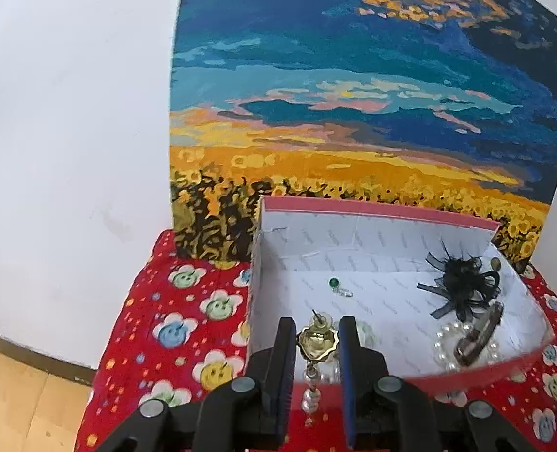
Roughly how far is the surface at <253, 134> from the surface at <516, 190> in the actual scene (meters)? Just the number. 0.320
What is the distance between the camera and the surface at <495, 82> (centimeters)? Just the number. 23.2
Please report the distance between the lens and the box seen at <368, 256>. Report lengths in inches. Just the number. 12.4
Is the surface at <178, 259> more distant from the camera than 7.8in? Yes
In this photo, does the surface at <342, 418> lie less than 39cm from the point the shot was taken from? Yes
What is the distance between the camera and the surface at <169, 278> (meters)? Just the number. 0.298
